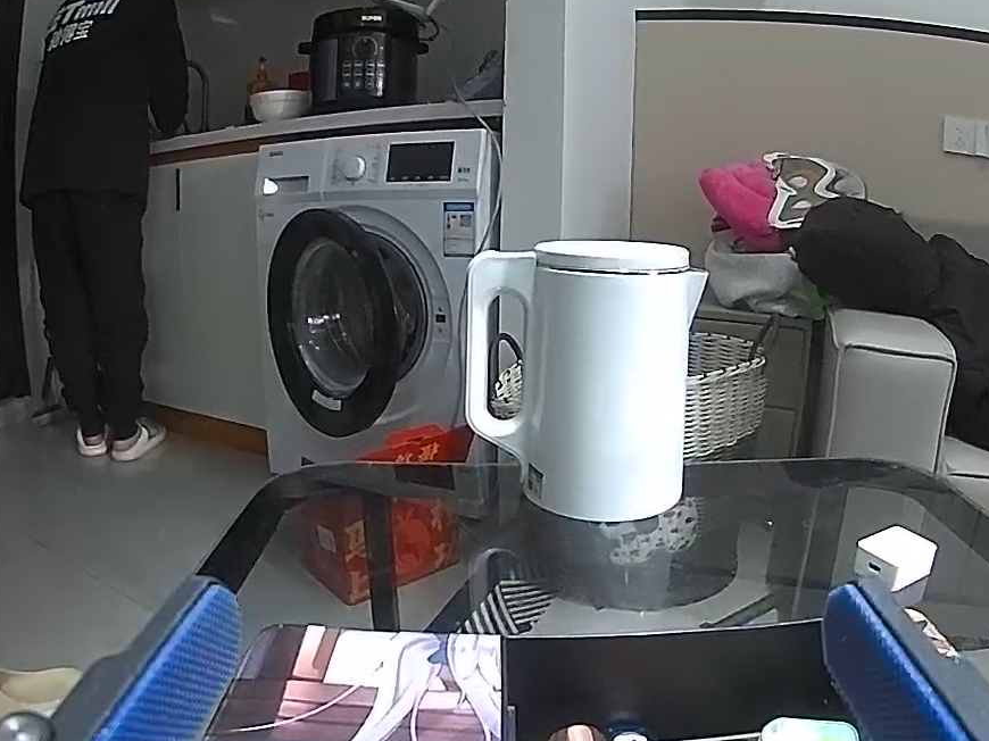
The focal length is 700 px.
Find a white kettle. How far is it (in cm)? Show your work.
Pixel: (597, 430)
Edge pixels: (565, 516), (590, 241)
Size in the image = sqrt((590 - 565)^2 + (516 - 241)^2) = 276 px
True size: about 22.9 cm
Depth = focal length * true size / size in the image = 700 * 22.9 / 276 = 58.1 cm
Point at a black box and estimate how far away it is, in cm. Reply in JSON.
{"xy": [698, 687], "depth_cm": 30.2}
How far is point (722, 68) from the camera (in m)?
1.625
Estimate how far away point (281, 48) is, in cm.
207.1
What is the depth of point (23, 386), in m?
2.048
